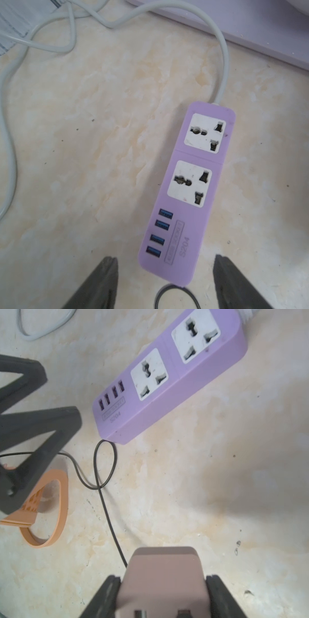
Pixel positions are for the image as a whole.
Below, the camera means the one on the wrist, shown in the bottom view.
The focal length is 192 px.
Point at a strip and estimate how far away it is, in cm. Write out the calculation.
Position in the image: (166, 369)
Endpoints: (162, 332), (211, 380)
Span in pixels = sqrt((211 - 162)^2 + (380 - 332)^2) = 69 px
Physical span: about 5.6 cm
Distance = focal length * physical span / span in pixels = 192 * 5.6 / 69 = 15.6 cm
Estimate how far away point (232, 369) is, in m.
0.164
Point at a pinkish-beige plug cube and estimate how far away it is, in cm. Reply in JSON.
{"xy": [162, 570], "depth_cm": 8.9}
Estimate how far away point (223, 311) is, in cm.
13.4
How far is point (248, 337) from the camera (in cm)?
15.8
